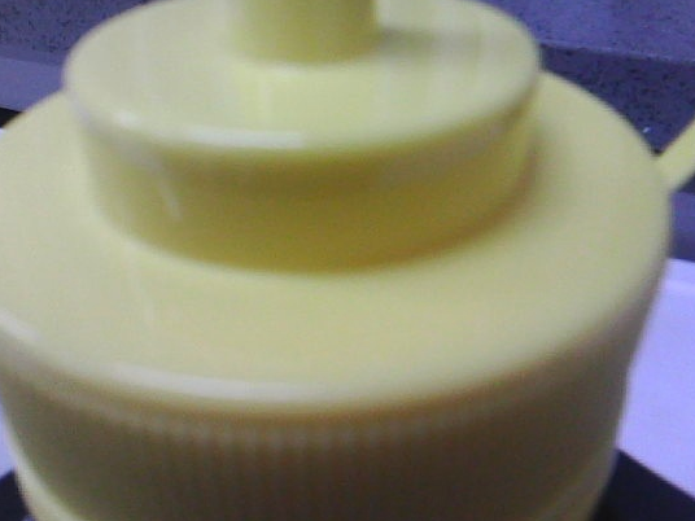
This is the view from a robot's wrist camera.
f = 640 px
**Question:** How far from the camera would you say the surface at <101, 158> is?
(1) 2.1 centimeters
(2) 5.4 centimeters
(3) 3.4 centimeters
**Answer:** (2)

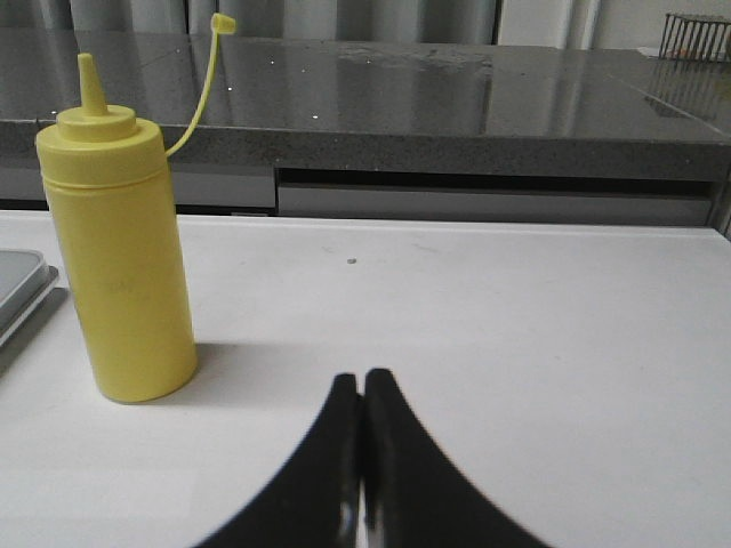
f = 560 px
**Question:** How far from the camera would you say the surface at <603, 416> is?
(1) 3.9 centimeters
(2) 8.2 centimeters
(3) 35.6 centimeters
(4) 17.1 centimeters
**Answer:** (3)

